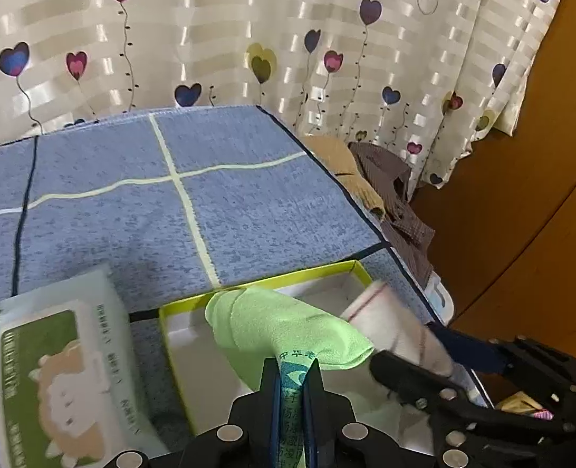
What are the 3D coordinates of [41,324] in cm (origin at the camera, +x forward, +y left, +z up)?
(12.2, 12.2, -3.9)

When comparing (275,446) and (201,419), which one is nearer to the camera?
(275,446)

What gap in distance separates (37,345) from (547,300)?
1.004m

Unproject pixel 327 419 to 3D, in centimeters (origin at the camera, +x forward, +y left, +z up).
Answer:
(7.7, -1.1, -5.0)

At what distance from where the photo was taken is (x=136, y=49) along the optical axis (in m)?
0.412

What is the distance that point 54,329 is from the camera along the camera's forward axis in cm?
12.2

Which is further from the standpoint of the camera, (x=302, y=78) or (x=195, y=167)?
(x=302, y=78)

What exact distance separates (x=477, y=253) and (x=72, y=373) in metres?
0.998

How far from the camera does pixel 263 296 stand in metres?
0.149

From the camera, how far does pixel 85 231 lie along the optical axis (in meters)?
0.247

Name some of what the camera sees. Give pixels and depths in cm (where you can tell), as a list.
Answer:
- green cloth (284, 328): 12.2 cm
- desk (89, 207): 26.7 cm
- box (237, 286)

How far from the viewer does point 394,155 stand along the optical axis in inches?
32.92

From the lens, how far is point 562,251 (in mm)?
620

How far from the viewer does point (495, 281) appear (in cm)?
81.6

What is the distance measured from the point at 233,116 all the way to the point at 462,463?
46.3cm

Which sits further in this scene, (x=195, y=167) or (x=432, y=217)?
(x=432, y=217)

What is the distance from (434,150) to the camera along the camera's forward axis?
807 millimetres

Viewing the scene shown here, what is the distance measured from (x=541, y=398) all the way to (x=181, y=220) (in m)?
0.300
